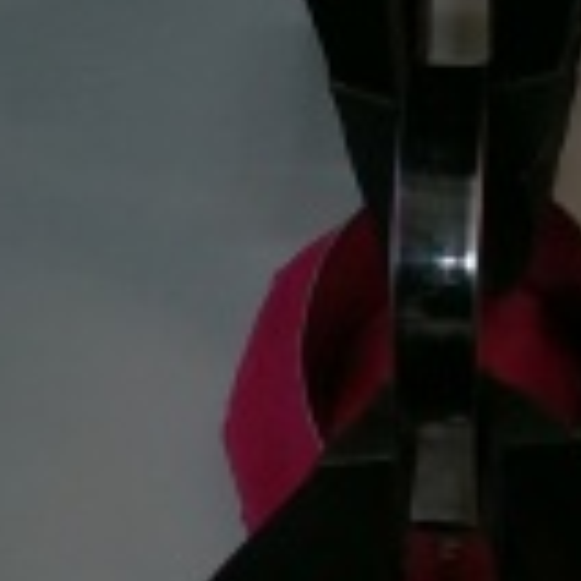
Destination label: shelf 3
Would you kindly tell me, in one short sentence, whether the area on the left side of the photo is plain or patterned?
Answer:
The area on the left is plain.
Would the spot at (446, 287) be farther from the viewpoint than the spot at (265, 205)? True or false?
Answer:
False
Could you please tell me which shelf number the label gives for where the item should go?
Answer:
Shelf 3
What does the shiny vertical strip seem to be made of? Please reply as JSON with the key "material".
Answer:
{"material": "metal"}
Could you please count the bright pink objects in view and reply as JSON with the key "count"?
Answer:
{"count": 1}
